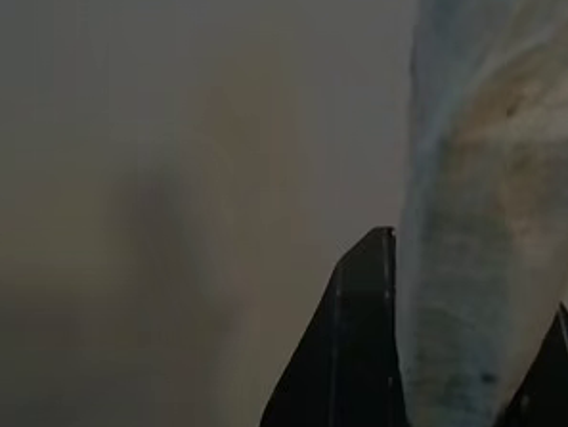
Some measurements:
What is the depth value of the spot at pixel (412, 324)? (Unit: cm) Answer: approximately 6.7 cm
Based on this photo, what's the distance between the spot at pixel (480, 318) and the spot at pixel (549, 418)? (Unit: cm) Answer: approximately 1.2 cm
Estimate how far from the lens the spot at pixel (480, 318) is. (Unit: cm) Answer: approximately 6.3 cm
how far away is the spot at pixel (352, 274) from the camera in this shot
(Unit: cm) Answer: approximately 8.4 cm
Estimate the true distance between the spot at pixel (458, 295) and the spot at pixel (412, 324). (Unit: cm) Answer: approximately 0.6 cm
distance camera the spot at pixel (458, 295)
(Unit: cm) Answer: approximately 6.2 cm
In the actual world, the spot at pixel (352, 274) is how far from the spot at pixel (492, 343)? (Unit: cm) Answer: approximately 2.2 cm
